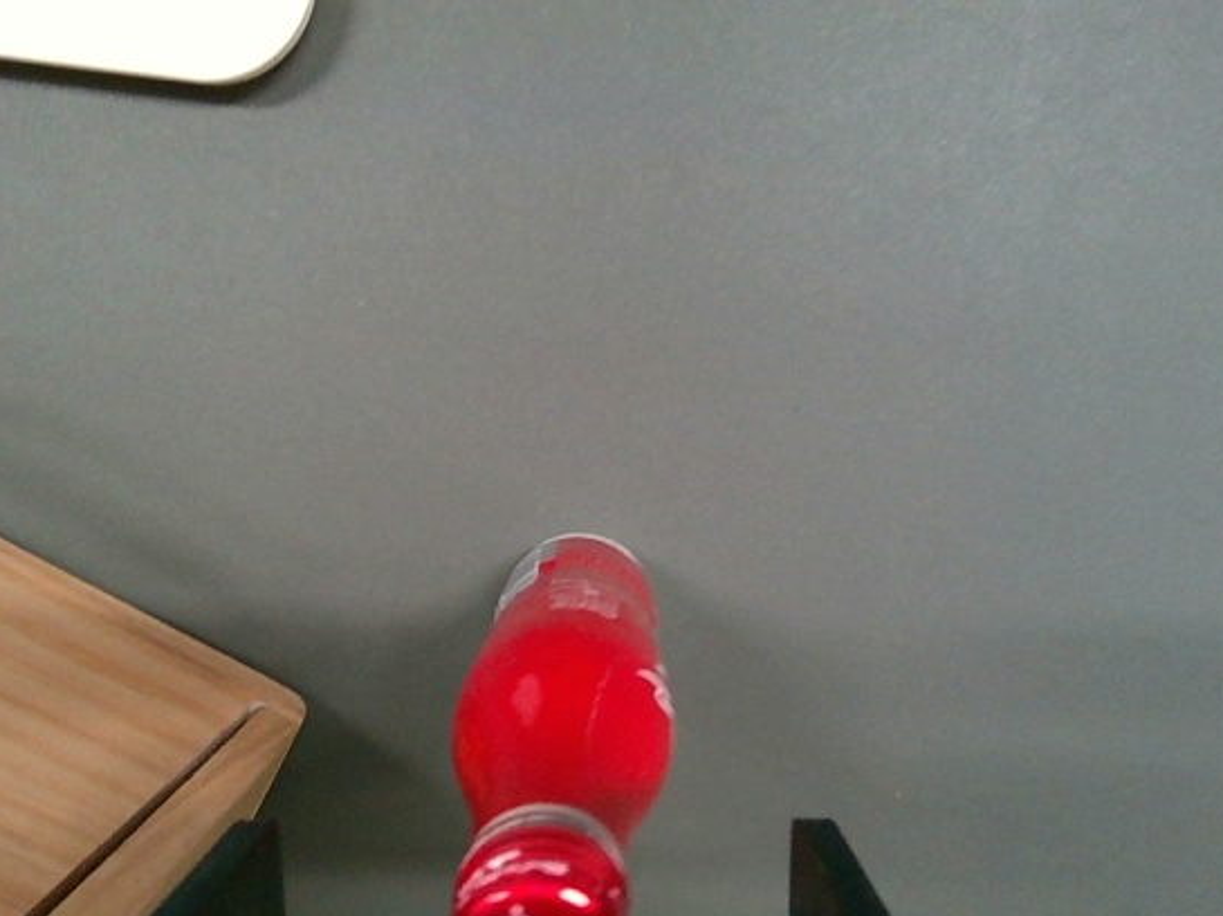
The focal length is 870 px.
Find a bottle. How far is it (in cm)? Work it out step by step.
Pixel: (562, 717)
Edges: (460, 780), (662, 782)
Size in pixels = √((662 − 460)² + (782 − 780)²) = 202 px
True size ≈ 4.3 cm
Distance = focal length × true size / size in pixels = 870 × 4.3 / 202 = 18.5 cm
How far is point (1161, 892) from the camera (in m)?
0.331
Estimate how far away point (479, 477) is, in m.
0.298
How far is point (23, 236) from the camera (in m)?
0.282
